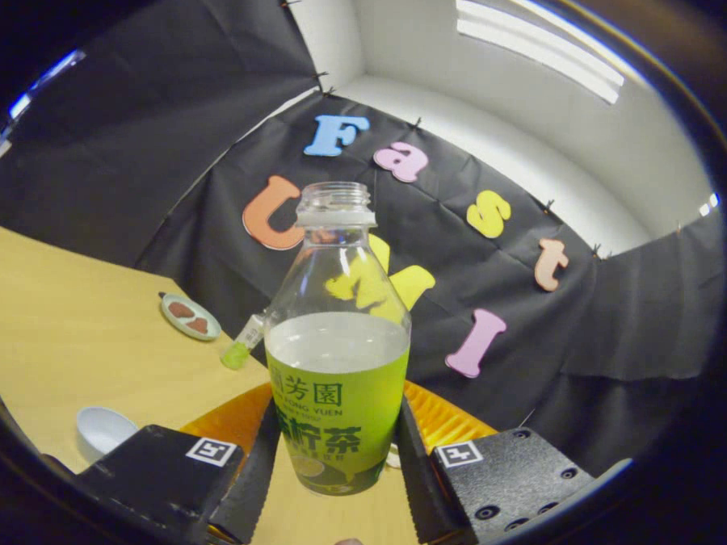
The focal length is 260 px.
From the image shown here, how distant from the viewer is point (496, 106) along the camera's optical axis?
1.23 meters

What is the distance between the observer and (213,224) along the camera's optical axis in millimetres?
887

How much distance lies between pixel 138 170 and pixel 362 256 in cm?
110.8

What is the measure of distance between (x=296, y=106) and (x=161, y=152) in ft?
2.62

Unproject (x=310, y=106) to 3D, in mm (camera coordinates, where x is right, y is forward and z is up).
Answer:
(-269, 1141, 1063)

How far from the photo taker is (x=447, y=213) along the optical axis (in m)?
0.98

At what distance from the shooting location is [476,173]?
41.69 inches

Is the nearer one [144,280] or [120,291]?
[120,291]

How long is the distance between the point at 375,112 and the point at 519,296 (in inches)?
49.21

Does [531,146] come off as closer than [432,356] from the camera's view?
No

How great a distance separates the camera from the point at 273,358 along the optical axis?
0.09 metres

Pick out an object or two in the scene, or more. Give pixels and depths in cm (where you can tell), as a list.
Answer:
- small round teal coaster (190,316): 62.1 cm
- wooden table (60,337)
- uncapped clear bottle (338,360)
- white cup (102,429)

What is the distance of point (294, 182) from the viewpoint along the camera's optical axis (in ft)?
3.22

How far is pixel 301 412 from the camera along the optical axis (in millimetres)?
90

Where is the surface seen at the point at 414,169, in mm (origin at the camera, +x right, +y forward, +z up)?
(231, 1038, 515)

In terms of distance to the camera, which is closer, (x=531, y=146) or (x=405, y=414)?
(x=405, y=414)

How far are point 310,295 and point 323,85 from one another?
1801 mm

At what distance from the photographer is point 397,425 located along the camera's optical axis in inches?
4.27
